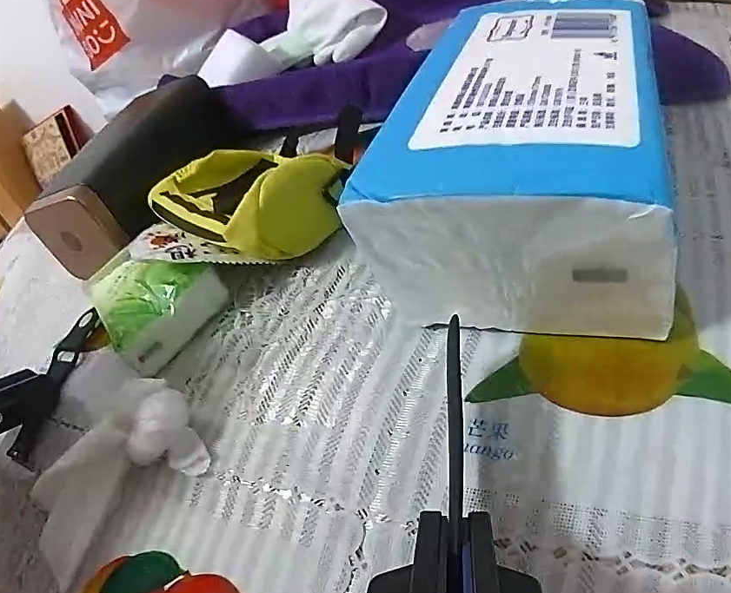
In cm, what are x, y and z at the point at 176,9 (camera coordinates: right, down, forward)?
(-19.8, -29.4, 46.1)

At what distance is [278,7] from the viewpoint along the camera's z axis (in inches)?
20.68

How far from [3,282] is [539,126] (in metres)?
0.457

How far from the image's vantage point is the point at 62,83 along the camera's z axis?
799 mm

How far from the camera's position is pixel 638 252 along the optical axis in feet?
0.394

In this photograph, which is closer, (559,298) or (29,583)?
(559,298)

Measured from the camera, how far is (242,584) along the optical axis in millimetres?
137

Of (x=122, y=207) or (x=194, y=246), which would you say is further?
(x=122, y=207)

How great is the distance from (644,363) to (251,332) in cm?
14.4

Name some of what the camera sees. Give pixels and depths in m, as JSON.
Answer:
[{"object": "long black watch strap", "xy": [455, 426], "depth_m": 0.138}]

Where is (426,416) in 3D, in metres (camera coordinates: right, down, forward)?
(0.018, 0.035, 0.152)

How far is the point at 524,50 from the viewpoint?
0.566 feet

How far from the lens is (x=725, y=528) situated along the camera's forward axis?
0.316 ft

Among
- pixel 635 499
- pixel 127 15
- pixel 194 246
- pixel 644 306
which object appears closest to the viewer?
pixel 635 499

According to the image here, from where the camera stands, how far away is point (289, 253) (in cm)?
22.1

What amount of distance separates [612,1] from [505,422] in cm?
18.9

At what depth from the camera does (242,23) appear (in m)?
0.483

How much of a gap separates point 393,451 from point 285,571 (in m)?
0.047
